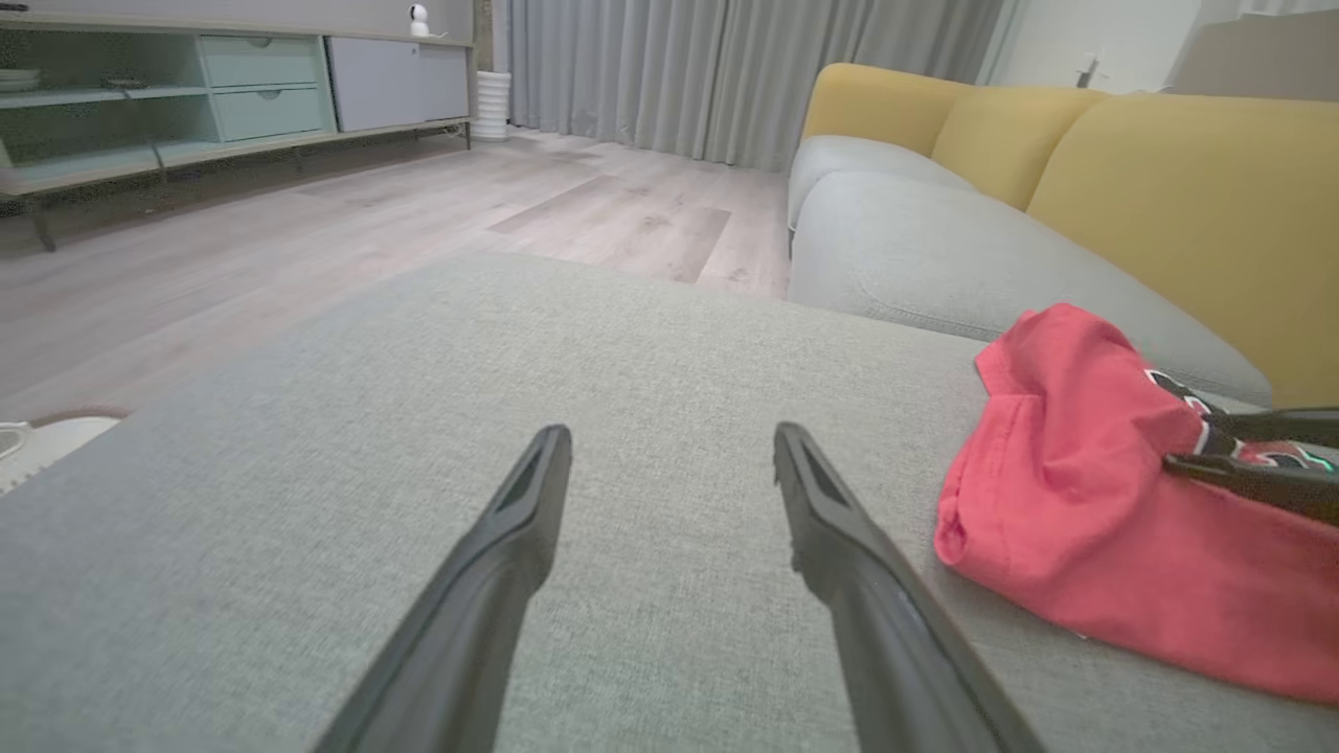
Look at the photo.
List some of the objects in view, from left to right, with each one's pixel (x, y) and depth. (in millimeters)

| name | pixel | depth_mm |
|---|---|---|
| green and gray cabinet | [224, 74] | 1406 |
| white ribbed plant pot | [493, 88] | 2800 |
| gray curtain | [729, 82] | 3249 |
| yellow and gray sofa | [1205, 229] | 791 |

